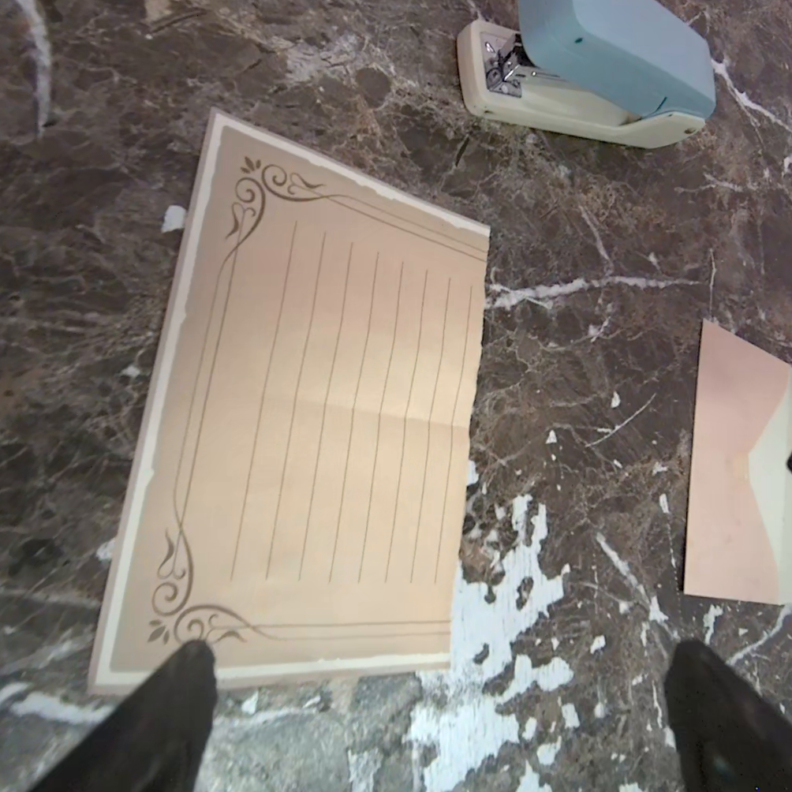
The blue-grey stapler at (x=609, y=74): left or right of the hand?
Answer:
right
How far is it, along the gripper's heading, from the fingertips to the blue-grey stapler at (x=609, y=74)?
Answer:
8.3 in
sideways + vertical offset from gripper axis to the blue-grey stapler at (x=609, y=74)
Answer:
3.2 in right, 3.6 in up
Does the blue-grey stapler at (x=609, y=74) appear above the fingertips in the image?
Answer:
yes
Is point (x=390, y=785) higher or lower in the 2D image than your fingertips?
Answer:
lower
